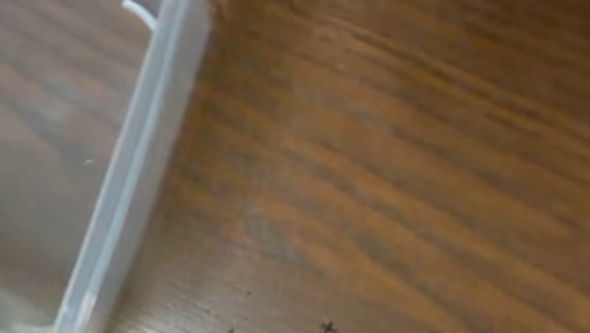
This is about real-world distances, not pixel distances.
Measure the straight-line distance from the point at [31, 309] to the point at [355, 72].

Best guess: 16.4 centimeters.

Would you say the point at [349, 305] sits under 60 centimeters away from the camera? Write 1 for yes and 0 for no.

1

does the point at [355, 72] sit further than 10 centimeters away from the lens
Write 1 for yes and 0 for no.

1

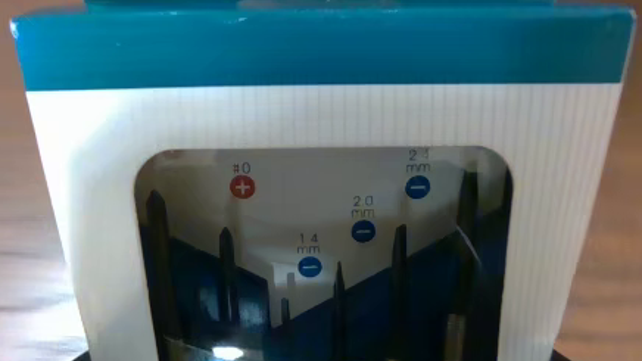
Measure the straight-line distance from the point at [69, 142] to the point at [334, 142].

Best guess: 3.4 centimeters.

Would you say the point at [209, 257] sits under 3.8 centimeters away from the camera? Write 1 for yes and 0 for no.

0

does the point at [271, 265] sit further than 10 centimeters away from the lens
Write 1 for yes and 0 for no.

0

